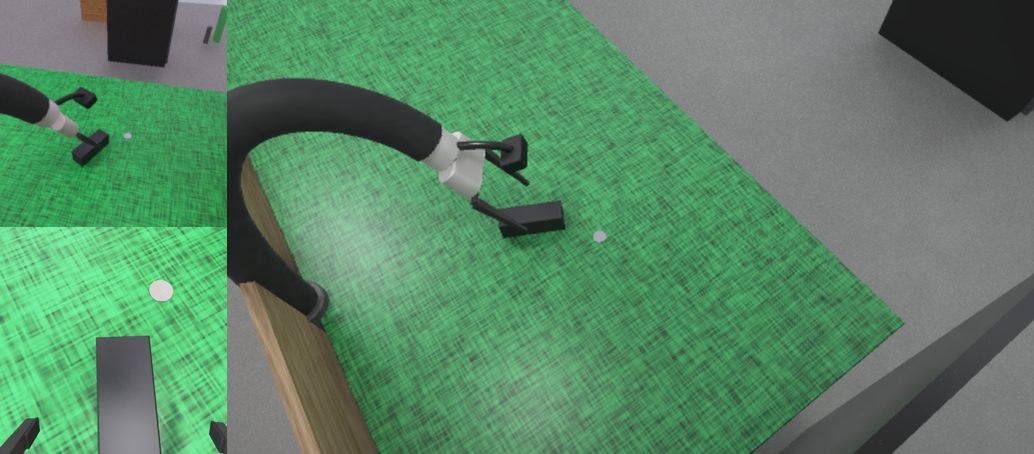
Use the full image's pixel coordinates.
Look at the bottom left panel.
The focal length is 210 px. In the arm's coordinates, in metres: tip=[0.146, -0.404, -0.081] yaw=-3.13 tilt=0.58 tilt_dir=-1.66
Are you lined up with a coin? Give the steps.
Coin: pixel (161, 291)
Going straight down, the gripper lands at: (122, 423)
Offset right in the image: about 0.040 m
Offset up in the image: about 0.129 m
Image right, in the arm's axes = (cos(yaw), sin(yaw)) = (cos(-3.13), sin(-3.13)) = (-1.000, -0.012)
Image up, in the arm's axes = (-sin(yaw), cos(yaw)) = (0.012, -1.000)
Move = offset right * image right + offset up * image up = 0.040 * (-1.000, -0.012) + 0.129 * (0.012, -1.000) = (-0.038, -0.129) m
Target = tip + move = (0.146, -0.404) + (-0.038, -0.129) = (0.108, -0.533) m
Distance to move = sqrt((-0.038)^2 + (-0.129)^2) = 0.134 m
Lined up (within 0.02 m)? 0.134 >= 0.02, so no
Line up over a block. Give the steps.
Block: pixel (126, 396)
Going straight down, the gripper lands at: (122, 423)
Offset right in the image: about 0.002 m
Offset up in the image: about 0.018 m
Image right, in the arm's axes = (cos(yaw), sin(yaw)) = (cos(-3.13), sin(-3.13)) = (-1.000, -0.012)
Image up, in the arm's axes = (-sin(yaw), cos(yaw)) = (0.012, -1.000)
Move = offset right * image right + offset up * image up = 0.002 * (-1.000, -0.012) + 0.018 * (0.012, -1.000) = (-0.002, -0.018) m
Target = tip + move = (0.146, -0.404) + (-0.002, -0.018) = (0.144, -0.422) m
Distance to move = sqrt((-0.002)^2 + (-0.018)^2) = 0.018 m
Already lined up (within 0.02 m)? 0.018 < 0.02, so yes
